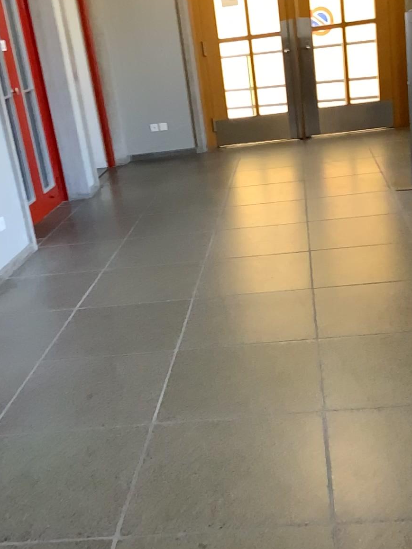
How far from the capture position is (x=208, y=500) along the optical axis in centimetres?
256

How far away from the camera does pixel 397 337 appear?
3.52 m

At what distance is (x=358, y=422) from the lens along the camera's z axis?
288cm

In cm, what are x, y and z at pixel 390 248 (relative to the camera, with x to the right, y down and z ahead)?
(115, -16, 468)

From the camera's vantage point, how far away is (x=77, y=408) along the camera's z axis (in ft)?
10.8

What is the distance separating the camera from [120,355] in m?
3.74

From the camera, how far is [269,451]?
2787 millimetres

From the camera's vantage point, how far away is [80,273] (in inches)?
196

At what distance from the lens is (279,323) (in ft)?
12.6

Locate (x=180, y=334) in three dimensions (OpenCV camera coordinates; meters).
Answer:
(-0.13, 0.30, 3.89)

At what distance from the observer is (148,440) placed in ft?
9.76

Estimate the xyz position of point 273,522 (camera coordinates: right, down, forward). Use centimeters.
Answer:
(21, 78, 241)
